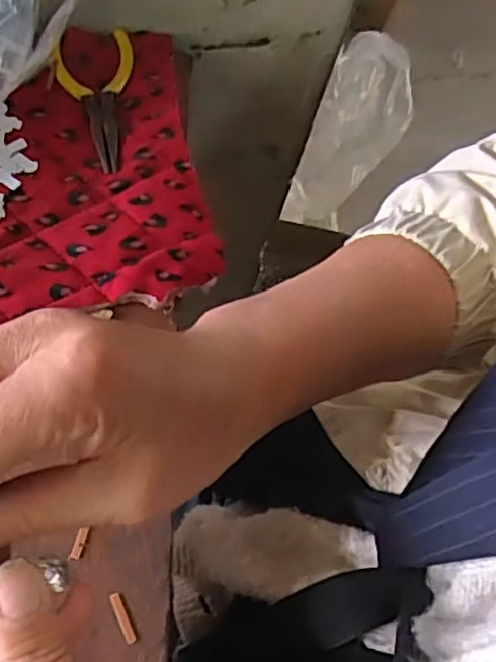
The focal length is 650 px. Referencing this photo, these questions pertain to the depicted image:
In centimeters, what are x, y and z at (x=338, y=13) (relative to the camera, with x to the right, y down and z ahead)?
(5.3, -20.5, 46.5)

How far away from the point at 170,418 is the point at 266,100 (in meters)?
0.375

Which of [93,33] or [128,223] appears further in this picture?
[93,33]

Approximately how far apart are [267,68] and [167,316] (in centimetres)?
23.3

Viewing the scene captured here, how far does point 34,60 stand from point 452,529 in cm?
33.8

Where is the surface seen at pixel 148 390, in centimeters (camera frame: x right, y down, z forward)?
(-3.2, 1.9, 19.8)

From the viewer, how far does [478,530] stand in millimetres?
221

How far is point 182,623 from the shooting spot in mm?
438

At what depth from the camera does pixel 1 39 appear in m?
0.355

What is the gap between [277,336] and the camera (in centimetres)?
26.0

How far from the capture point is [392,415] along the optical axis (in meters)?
0.424

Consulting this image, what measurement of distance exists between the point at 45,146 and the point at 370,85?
766 millimetres

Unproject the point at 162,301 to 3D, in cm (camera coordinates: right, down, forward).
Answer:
(-4.9, -1.5, 35.7)

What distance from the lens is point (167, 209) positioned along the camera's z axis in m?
0.383

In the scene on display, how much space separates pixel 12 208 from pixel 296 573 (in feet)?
0.851

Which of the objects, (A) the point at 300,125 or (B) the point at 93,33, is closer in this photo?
(B) the point at 93,33

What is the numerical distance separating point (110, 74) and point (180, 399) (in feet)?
0.977

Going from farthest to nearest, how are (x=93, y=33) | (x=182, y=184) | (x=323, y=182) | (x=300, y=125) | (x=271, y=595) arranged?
(x=323, y=182)
(x=300, y=125)
(x=93, y=33)
(x=182, y=184)
(x=271, y=595)

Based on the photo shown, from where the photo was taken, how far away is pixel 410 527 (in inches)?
9.60

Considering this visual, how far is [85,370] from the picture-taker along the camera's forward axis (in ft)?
0.572

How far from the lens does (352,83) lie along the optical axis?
102.1 cm

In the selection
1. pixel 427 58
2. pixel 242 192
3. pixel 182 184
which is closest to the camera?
pixel 182 184

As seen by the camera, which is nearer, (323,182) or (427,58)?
(323,182)
